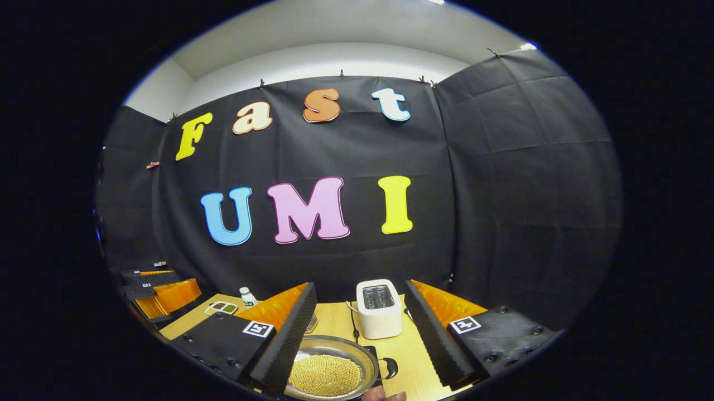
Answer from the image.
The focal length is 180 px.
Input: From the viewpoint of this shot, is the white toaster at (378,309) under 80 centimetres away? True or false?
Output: True.
